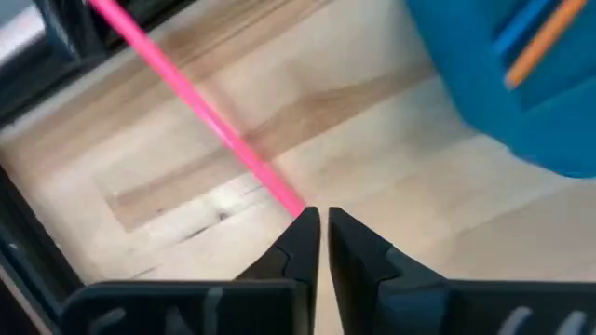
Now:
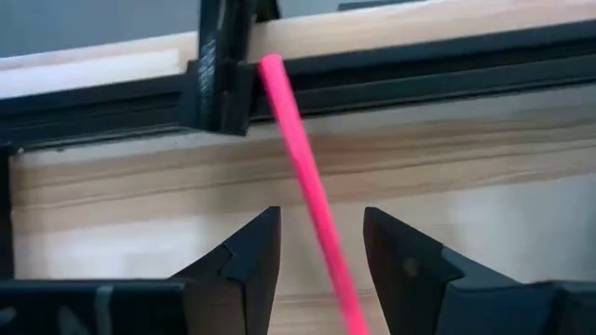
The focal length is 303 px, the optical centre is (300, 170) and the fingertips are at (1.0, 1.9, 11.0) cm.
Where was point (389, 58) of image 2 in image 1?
out of view
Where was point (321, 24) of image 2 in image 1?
out of view
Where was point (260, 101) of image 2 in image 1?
[104, 29]
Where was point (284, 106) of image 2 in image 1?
[124, 25]
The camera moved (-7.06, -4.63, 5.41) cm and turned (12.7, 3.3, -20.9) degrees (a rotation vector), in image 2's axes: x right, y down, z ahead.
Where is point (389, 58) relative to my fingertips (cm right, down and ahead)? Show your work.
In image 1: out of view, so can't triangulate
Depth ≈ 11.1 cm
Right of the camera = (x - centre x) × depth / focal length = (389 - 300) × 11.1 / 303 = 3.3 cm
Down from the camera = (y - centre y) × depth / focal length = (58 - 170) × 11.1 / 303 = -4.1 cm
From the fingertips = (right, down, depth) - fingertips = (3.3, -4.1, 11.1) - (1.0, 1.9, 11.0) = (2.3, -6.0, 0.1) cm
Between the fingers? no
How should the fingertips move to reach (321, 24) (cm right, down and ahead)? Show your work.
In image 1: out of view, so can't triangulate
Depth ≈ 12.6 cm
Right of the camera = (x - centre x) × depth / focal length = (321 - 300) × 12.6 / 303 = 0.9 cm
Down from the camera = (y - centre y) × depth / focal length = (24 - 170) × 12.6 / 303 = -6.1 cm
From the fingertips = (right, down, depth) - fingertips = (0.9, -6.1, 12.6) - (1.0, 1.9, 11.0) = (-0.1, -8.0, 1.6) cm
Between the fingers? no
